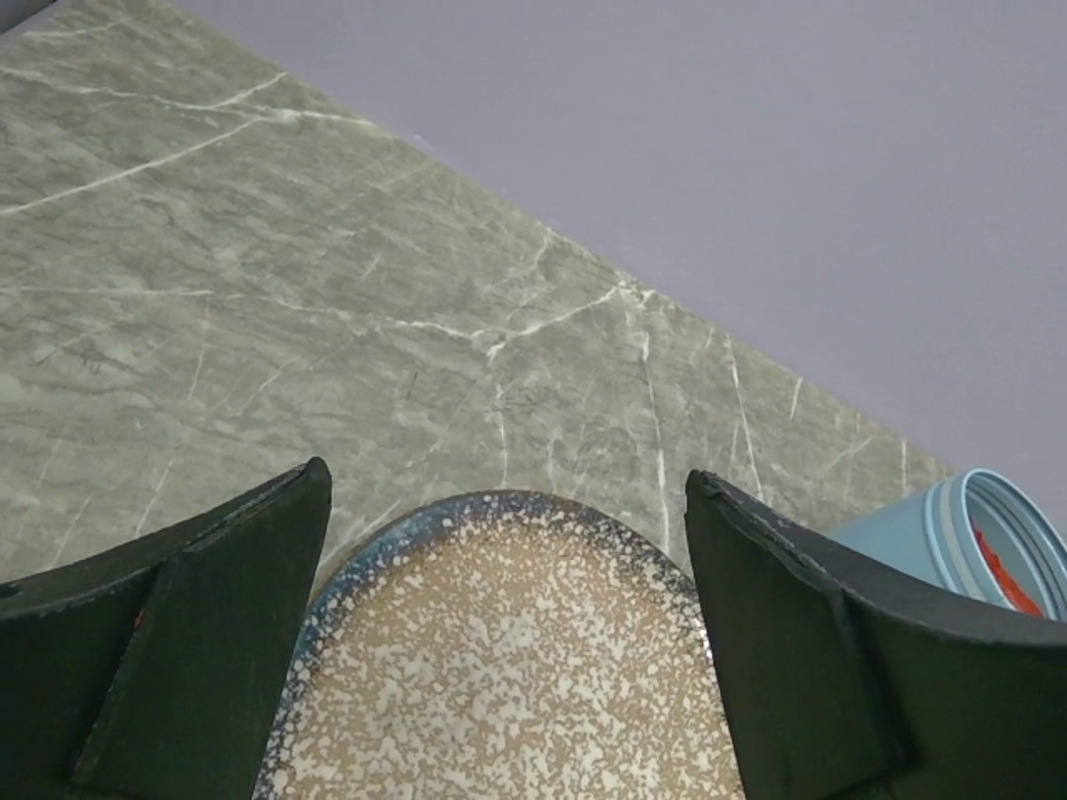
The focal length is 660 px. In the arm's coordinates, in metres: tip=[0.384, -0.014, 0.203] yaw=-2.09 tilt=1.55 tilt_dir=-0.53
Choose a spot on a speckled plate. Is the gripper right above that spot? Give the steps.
Speckled plate: at (505, 645)
Going straight down, the gripper lands at: (299, 671)
Offset right in the image ~ 0.095 m
Offset up in the image ~ 0.027 m
Image right, in the arm's axes = (cos(yaw), sin(yaw)) = (cos(-2.09), sin(-2.09)) = (-0.496, -0.868)
Image up, in the arm's axes = (-sin(yaw), cos(yaw)) = (0.868, -0.496)
Move = offset right * image right + offset up * image up = 0.095 * (-0.496, -0.868) + 0.027 * (0.868, -0.496) = (-0.024, -0.096) m
Goal = tip + move = (0.384, -0.014) + (-0.024, -0.096) = (0.360, -0.110) m
Length of the move = sqrt((-0.024)**2 + (-0.096)**2) = 0.099 m
Lined up (within 0.02 m)? 0.099 >= 0.02, so no
